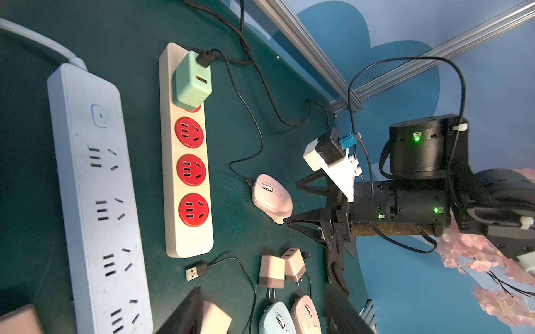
Horizontally speaking, is the mouse at [271, 198] between the beige power strip at [185, 185] and the left edge of the image? -> no
If they were matching objects, which would take up fewer pixels in this wrist-camera shot, the mouse at [271, 198] or the beige power strip at [185, 185]? -> the mouse
Sliding a ruler held flat across the picture from its top edge downward, which of the charger at [191, 83] or the mouse at [271, 198] does the ruler reach first? -> the charger
Suppose you skip the charger at [191, 83] except when it is farther from the camera than the mouse at [271, 198]. Do you skip the charger at [191, 83]? -> yes
Suppose a caption reads 'the mouse at [271, 198] appears on the right side of the beige power strip at [185, 185]'. Is the caption in error? -> no
